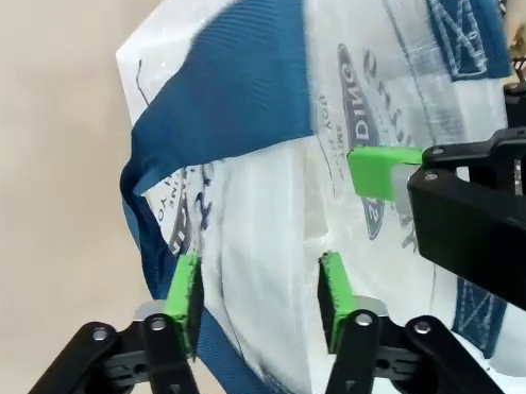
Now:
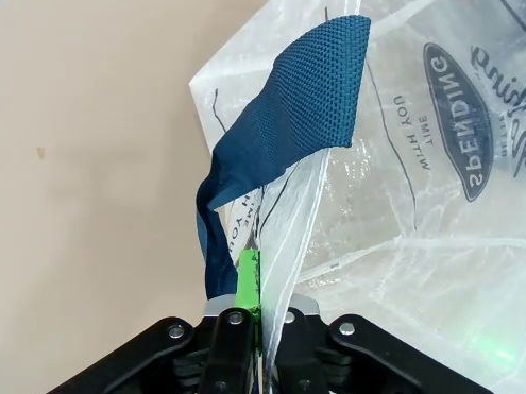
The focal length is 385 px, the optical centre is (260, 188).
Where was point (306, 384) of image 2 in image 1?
on the gripper
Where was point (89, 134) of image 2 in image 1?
[4, 109]
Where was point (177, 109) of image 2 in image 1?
[98, 94]
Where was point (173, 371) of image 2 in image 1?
on the gripper
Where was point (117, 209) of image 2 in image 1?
[22, 193]
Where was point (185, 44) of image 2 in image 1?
[119, 21]
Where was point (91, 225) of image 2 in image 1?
out of view
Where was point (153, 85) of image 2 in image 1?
[77, 63]
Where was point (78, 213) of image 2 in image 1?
out of view
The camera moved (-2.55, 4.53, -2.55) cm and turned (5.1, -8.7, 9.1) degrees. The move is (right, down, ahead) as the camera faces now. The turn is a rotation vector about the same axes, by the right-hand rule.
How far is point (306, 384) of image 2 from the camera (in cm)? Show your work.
In image 1: it moves with the camera, so can't triangulate
Depth by eye ≈ 8.2 cm
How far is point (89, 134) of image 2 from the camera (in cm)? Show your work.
In image 1: (4, 109)
Lens distortion: too large to triangulate
Depth by eye ≈ 37.2 cm
